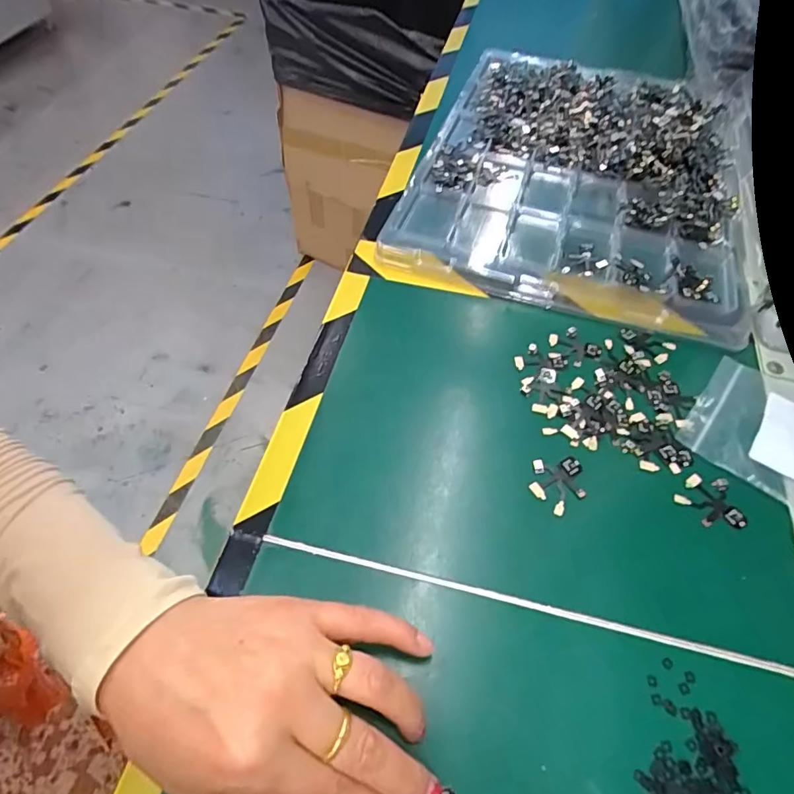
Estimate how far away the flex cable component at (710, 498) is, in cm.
28.6
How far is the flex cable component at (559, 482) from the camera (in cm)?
29.0
